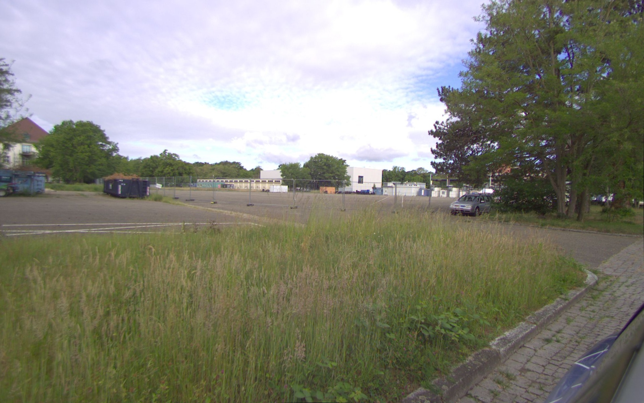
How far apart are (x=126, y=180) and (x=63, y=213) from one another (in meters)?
16.9

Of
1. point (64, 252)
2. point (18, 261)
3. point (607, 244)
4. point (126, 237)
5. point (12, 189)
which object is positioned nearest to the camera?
point (18, 261)

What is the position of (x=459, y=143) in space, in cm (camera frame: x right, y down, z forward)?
(1088, -396, 2550)

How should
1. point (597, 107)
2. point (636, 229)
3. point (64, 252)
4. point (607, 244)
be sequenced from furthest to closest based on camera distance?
point (636, 229)
point (597, 107)
point (607, 244)
point (64, 252)

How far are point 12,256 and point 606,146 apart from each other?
67.3 feet

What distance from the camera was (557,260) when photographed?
19.7 ft

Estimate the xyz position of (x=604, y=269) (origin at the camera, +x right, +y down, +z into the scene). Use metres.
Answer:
(6.34, 1.52, 7.37)

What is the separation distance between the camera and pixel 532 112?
651 inches

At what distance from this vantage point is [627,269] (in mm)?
7314

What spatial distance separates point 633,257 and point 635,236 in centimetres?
679

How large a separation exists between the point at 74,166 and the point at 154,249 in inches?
2834

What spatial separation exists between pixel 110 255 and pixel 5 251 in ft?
3.76

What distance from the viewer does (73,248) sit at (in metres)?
4.85

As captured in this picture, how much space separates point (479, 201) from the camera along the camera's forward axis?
2209 centimetres

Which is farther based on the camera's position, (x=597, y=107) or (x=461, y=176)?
(x=461, y=176)

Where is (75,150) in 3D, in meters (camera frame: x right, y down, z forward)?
(-45.67, -8.46, 62.69)

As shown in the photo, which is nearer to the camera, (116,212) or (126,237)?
(126,237)

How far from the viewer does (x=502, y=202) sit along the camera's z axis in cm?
1990

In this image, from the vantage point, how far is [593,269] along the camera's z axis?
7043 mm

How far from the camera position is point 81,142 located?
210 ft

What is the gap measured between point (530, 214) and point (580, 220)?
7.53 feet

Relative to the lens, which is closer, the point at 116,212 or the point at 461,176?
the point at 116,212

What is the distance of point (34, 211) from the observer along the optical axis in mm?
12308
